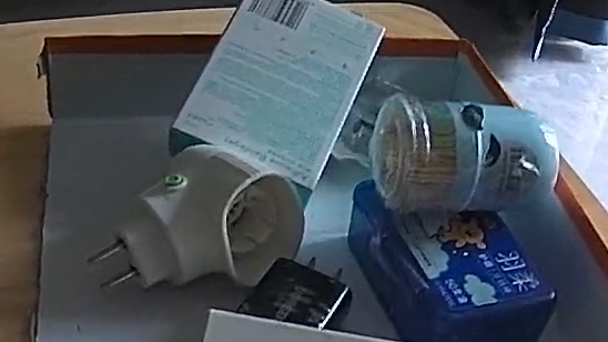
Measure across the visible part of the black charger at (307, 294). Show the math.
Actual size ≈ 3.5 cm
Endpoints: (257, 285), (350, 302)
Size in pixels = sqrt((350 - 257)^2 + (302 - 285)^2) = 95 px
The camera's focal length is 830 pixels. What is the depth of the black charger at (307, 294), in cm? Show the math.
Depth = focal length * actual size / size in pixels = 830 * 3.5 / 95 = 30.6 cm
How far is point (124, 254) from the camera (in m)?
0.330
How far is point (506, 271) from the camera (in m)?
0.295
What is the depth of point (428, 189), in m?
0.297
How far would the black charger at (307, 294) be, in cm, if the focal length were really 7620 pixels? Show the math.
Depth = focal length * actual size / size in pixels = 7620 * 3.5 / 95 = 280.7 cm
